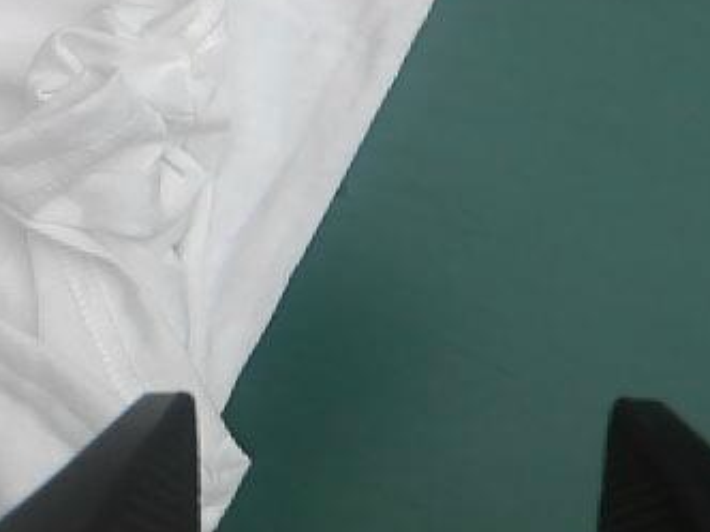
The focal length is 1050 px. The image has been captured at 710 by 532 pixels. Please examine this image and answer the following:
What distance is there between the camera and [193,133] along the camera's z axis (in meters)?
0.286

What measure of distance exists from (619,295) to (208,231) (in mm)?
122

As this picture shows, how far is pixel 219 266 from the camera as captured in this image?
30.2cm

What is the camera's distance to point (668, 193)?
31.5cm

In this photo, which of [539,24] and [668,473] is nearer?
[668,473]

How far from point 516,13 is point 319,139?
0.231 ft

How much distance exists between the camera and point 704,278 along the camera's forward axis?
317 mm

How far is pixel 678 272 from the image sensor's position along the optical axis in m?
0.316

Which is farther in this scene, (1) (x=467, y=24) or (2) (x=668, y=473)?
(1) (x=467, y=24)

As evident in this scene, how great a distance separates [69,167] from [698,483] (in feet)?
0.654

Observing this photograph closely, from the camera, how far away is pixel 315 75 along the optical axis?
0.304 meters

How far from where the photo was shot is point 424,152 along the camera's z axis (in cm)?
30.8

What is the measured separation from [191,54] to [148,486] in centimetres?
19.3

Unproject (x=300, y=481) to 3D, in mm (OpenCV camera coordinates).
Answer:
(-15, 61, 307)

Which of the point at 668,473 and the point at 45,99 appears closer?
the point at 668,473

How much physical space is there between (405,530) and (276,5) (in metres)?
0.156

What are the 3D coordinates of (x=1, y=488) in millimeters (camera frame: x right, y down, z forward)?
(-93, 58, 290)

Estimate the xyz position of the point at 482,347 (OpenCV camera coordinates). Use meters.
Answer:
(0.037, 0.024, 0.311)

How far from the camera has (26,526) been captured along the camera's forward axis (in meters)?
0.091

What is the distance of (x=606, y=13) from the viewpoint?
313 millimetres

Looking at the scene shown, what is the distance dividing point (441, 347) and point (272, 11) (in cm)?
10.9
